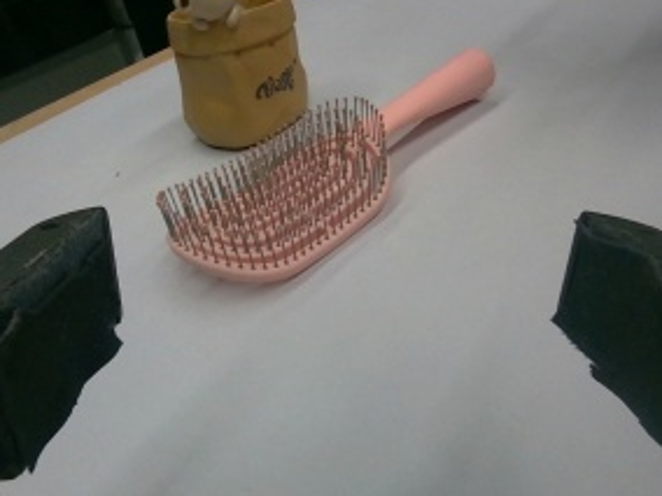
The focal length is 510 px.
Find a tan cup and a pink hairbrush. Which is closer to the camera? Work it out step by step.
Tan cup: pixel (241, 73), depth ≈ 29.2 cm
Pink hairbrush: pixel (262, 213), depth ≈ 23.3 cm
Compare the depths: 23.3 < 29.2
Answer: pink hairbrush
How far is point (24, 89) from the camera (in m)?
1.616
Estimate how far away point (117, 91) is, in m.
0.450
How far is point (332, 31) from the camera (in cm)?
48.3
